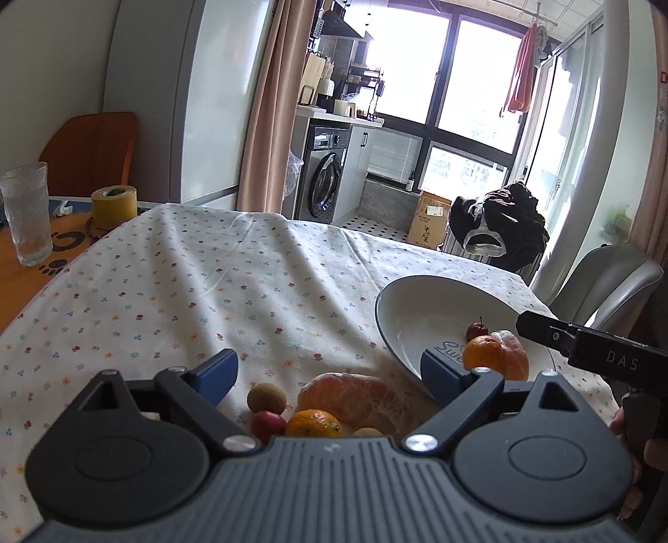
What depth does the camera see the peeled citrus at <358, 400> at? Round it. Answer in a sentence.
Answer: The peeled citrus at <358, 400> has a depth from the camera of 22 centimetres.
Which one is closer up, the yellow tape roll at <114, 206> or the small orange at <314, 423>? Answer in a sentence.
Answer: Between the yellow tape roll at <114, 206> and the small orange at <314, 423>, the one more in the foreground is the small orange.
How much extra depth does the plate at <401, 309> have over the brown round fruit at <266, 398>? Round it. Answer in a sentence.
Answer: From the viewpoint, the plate at <401, 309> is farther than the brown round fruit at <266, 398> by approximately 13 centimetres.
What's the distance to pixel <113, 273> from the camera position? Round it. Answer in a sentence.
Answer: The camera sees pixel <113, 273> at a depth of 29 centimetres.
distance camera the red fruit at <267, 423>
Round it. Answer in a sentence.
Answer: Relative to the camera, the red fruit at <267, 423> sits at a depth of 18 centimetres.
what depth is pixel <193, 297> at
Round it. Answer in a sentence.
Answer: In this image, the depth of pixel <193, 297> is roughly 29 centimetres.
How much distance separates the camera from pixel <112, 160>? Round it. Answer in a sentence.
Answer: Pixel <112, 160> sits 77 centimetres from the camera.
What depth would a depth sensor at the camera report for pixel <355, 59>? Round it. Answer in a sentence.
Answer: The camera is separated from pixel <355, 59> by 239 centimetres.
